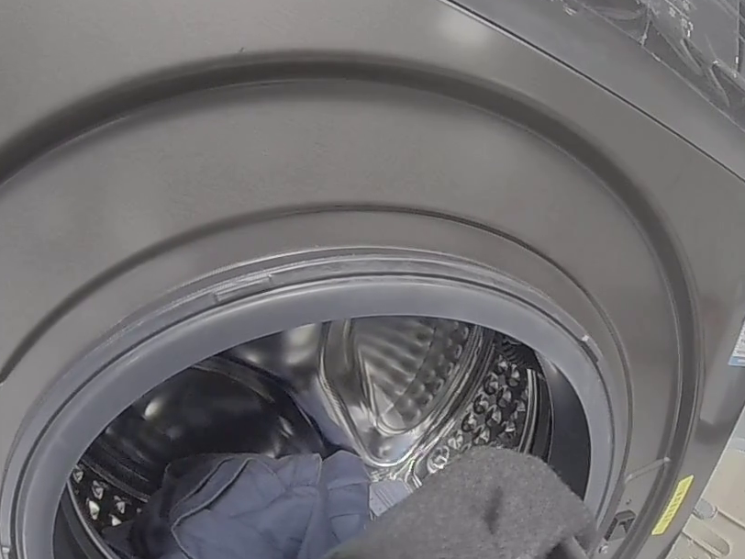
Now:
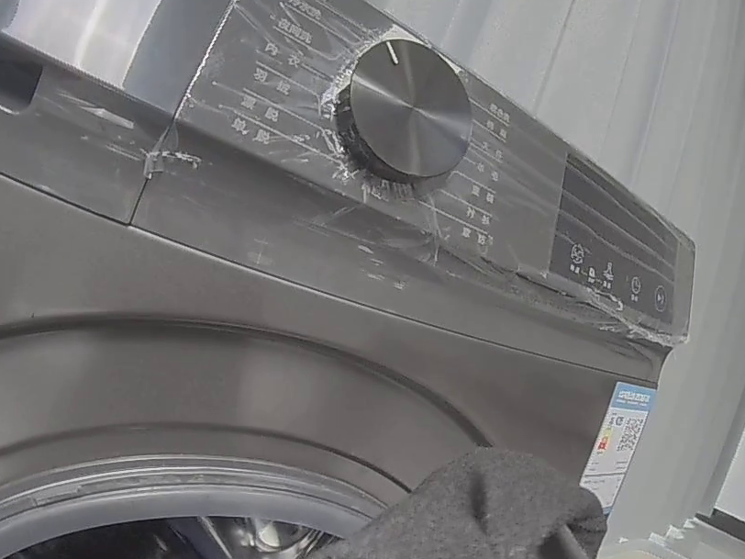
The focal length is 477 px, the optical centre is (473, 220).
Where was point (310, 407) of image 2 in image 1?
[519, 194]
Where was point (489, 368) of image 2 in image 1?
[684, 170]
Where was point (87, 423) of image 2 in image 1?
[282, 202]
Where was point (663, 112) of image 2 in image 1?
out of view
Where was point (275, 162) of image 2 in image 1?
out of view
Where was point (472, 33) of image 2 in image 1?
out of view
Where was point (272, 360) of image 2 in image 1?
[487, 134]
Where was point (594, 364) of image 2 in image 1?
out of view
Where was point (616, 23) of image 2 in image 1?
out of view
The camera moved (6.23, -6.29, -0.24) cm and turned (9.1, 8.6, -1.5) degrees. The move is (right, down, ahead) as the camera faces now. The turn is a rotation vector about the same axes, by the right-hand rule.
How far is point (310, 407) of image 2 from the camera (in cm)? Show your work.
In image 1: (519, 194)
Lens distortion: too large to triangulate
Depth by eye ≈ 19.9 cm
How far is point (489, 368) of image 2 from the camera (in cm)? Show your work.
In image 1: (684, 170)
Lens distortion: too large to triangulate
Depth by eye ≈ 24.3 cm
